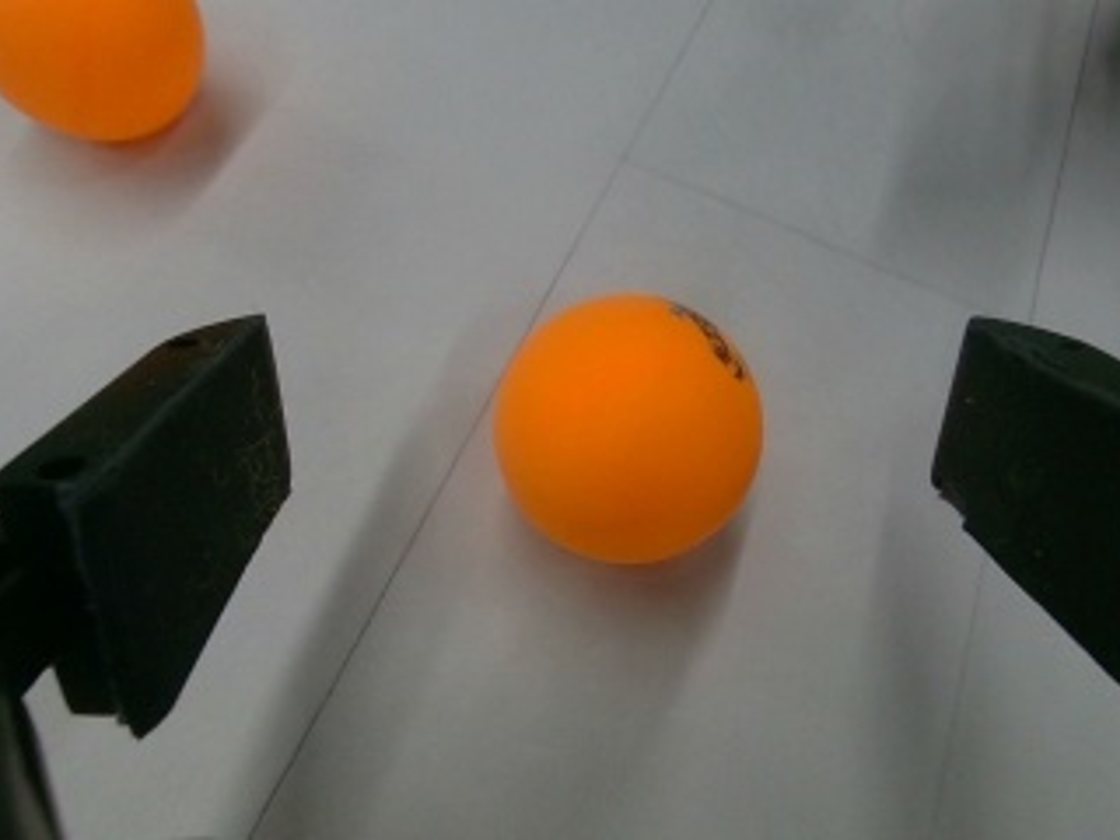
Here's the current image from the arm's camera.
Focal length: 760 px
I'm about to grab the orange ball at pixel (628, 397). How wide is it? 1.5 inches
